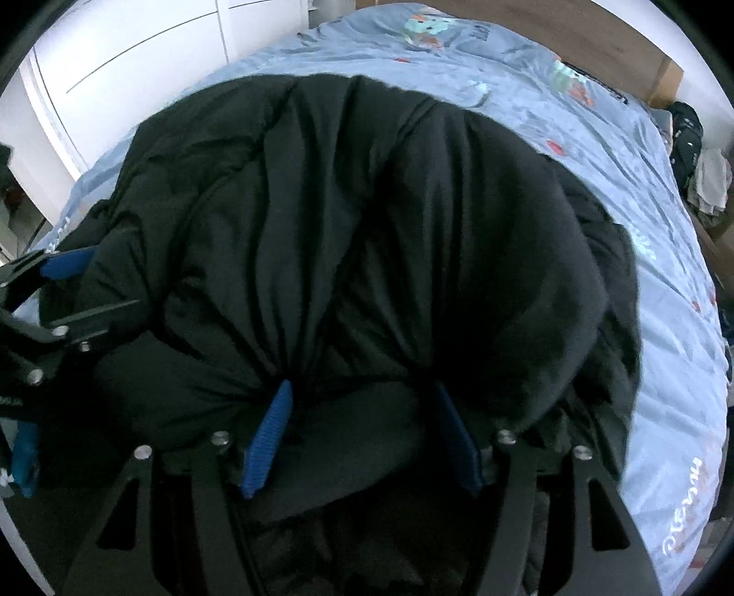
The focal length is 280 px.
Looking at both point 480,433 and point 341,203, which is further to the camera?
point 341,203

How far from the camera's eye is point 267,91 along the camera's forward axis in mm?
121

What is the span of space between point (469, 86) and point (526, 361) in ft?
1.88

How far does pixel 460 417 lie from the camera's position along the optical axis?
82 mm

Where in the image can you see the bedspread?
(642,229)

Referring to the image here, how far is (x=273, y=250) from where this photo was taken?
0.341ft

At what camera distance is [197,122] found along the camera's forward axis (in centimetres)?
11.4

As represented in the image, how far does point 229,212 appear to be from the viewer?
104 mm

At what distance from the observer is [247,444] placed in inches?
2.67

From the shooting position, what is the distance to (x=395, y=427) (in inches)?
3.72

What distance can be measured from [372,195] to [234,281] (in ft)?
0.22

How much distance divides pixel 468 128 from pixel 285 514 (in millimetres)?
176

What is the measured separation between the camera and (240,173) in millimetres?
109

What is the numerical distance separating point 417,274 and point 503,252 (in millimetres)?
35

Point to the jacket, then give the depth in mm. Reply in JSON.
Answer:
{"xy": [367, 239], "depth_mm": 110}

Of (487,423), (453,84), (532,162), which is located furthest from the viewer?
(453,84)

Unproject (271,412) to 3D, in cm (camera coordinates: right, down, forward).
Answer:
(-3.0, 3.4, 8.3)

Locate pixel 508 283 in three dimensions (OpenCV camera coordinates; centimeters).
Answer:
(5.3, -0.9, 9.3)

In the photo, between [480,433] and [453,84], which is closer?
[480,433]
